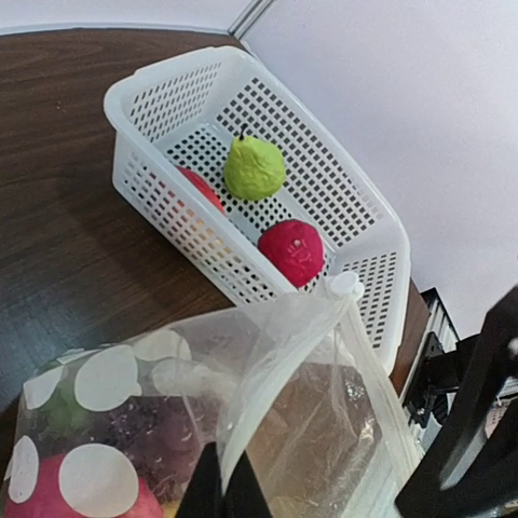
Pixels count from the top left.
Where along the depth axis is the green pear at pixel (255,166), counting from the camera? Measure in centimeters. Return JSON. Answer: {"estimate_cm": 37.2}
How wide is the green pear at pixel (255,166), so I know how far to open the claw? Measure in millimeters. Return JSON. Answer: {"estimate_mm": 69}
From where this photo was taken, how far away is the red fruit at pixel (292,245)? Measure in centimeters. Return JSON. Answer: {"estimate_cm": 35.0}
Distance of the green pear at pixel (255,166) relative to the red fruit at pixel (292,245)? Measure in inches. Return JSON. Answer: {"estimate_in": 3.7}
